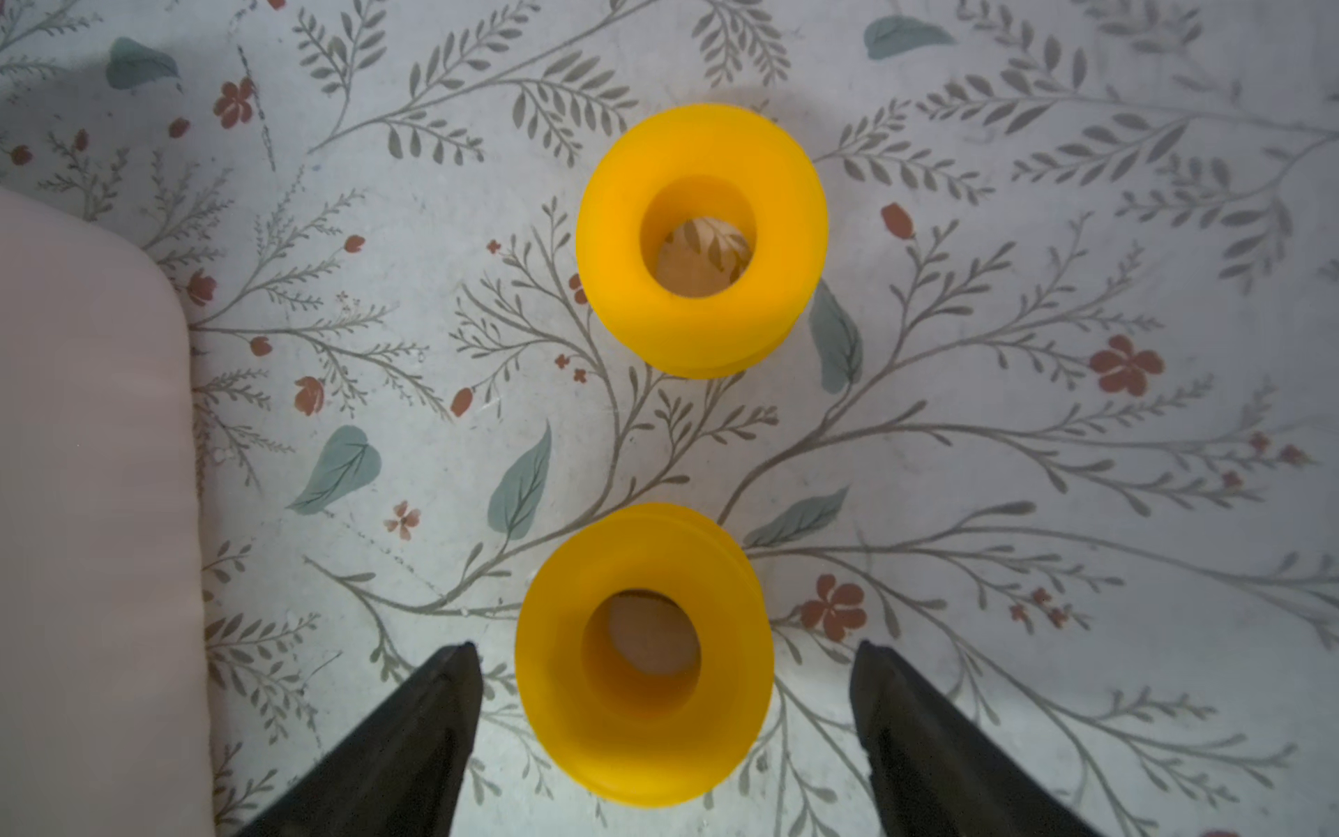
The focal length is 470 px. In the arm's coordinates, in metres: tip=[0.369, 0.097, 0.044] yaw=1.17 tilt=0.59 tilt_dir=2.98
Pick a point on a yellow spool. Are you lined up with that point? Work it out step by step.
Yellow spool: at (704, 161)
Spot straight below the gripper: (684, 623)
Gap right in the picture ≈ 0.008 m
Gap up in the picture ≈ 0.105 m
Picture right, in the arm's axes = (cos(yaw), sin(yaw)) = (cos(1.17), sin(1.17)) = (0.390, 0.921)
Picture up, in the arm's axes = (-sin(yaw), cos(yaw)) = (-0.921, 0.390)
Move = gap right * picture right + gap up * picture up = 0.008 * (0.390, 0.921) + 0.105 * (-0.921, 0.390) = (-0.094, 0.048) m
Goal = tip + move = (0.369, 0.097) + (-0.094, 0.048) = (0.275, 0.145) m
Distance to move = sqrt((-0.094)^2 + 0.048^2) = 0.106 m
Lined up (within 0.02 m)? 0.106 >= 0.02, so no
